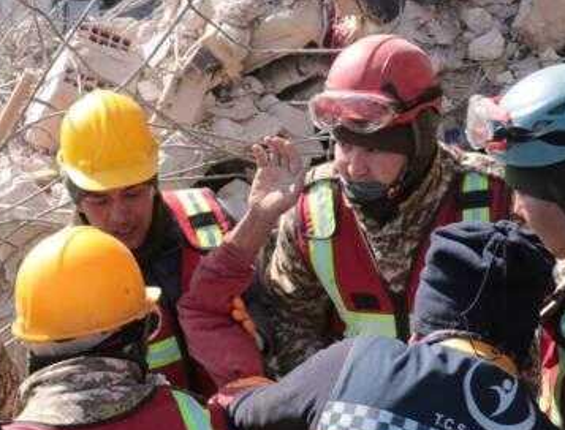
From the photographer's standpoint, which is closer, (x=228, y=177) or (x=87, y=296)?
(x=87, y=296)

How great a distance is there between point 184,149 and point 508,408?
11.7ft

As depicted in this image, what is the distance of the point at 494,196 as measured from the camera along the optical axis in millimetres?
3755

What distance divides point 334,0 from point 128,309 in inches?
138

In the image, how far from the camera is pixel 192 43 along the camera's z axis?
235 inches

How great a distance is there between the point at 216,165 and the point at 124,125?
1.80 m

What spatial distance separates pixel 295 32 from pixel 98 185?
2247 mm

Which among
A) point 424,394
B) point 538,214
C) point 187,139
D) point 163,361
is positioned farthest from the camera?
point 187,139

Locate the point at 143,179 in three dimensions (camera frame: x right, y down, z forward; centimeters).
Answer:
(-41, -11, 393)

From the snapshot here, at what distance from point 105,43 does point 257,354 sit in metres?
2.88

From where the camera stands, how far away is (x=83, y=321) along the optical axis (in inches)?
103

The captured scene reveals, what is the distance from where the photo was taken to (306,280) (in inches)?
151

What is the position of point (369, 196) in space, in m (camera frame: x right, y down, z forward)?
(0.24, -0.05, 3.73)

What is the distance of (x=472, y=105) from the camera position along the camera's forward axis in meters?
3.07

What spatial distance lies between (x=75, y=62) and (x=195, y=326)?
2603 mm

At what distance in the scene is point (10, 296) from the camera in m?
5.77

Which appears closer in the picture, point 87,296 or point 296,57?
point 87,296

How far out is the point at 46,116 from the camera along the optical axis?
225 inches

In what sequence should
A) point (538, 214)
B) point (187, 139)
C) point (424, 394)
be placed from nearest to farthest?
point (424, 394) → point (538, 214) → point (187, 139)

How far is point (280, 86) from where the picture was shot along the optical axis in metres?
6.05

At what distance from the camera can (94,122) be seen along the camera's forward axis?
401 centimetres

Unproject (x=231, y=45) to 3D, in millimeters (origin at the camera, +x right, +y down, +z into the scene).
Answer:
(-222, -744, 5844)
